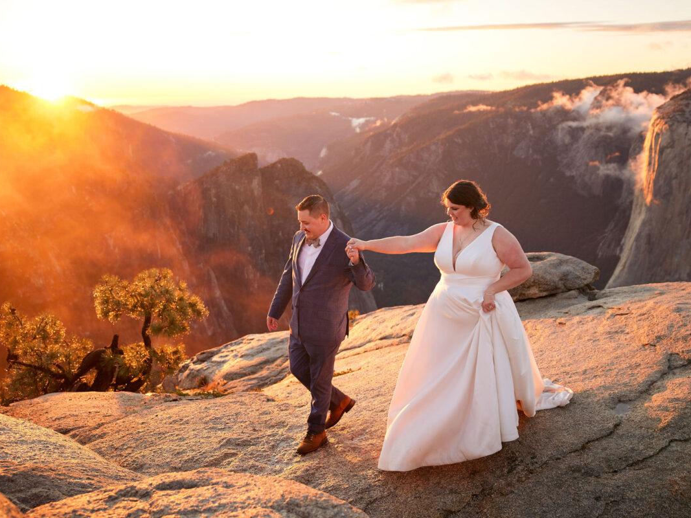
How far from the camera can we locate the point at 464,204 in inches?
193

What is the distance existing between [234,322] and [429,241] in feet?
138

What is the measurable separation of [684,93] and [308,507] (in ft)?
184

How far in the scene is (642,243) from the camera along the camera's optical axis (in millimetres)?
43945

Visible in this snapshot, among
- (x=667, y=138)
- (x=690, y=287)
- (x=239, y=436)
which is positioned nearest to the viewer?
(x=239, y=436)

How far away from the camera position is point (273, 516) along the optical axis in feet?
11.1

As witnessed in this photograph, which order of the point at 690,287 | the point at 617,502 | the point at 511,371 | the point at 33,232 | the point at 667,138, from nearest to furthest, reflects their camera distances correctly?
the point at 617,502, the point at 511,371, the point at 690,287, the point at 33,232, the point at 667,138

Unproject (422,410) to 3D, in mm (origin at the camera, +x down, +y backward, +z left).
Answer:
(1496, -4867, -761)

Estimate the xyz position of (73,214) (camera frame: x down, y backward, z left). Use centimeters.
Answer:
(-352, -4004, 2158)

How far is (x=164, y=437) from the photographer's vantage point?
21.4ft

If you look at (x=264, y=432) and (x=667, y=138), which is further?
(x=667, y=138)

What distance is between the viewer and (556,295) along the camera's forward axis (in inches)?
464

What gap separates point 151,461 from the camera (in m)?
5.84

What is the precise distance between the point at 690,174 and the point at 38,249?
173 ft

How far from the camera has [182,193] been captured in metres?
50.0

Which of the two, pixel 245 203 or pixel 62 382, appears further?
pixel 245 203

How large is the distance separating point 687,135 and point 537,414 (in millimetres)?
48179

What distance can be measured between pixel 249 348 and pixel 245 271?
3409cm

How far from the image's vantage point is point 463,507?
4.33 metres

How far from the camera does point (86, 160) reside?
47558 mm

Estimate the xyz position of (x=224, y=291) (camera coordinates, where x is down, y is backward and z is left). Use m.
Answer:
(3.03, -47.22, 11.42)

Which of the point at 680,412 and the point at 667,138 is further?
the point at 667,138

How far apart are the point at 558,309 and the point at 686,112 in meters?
43.4
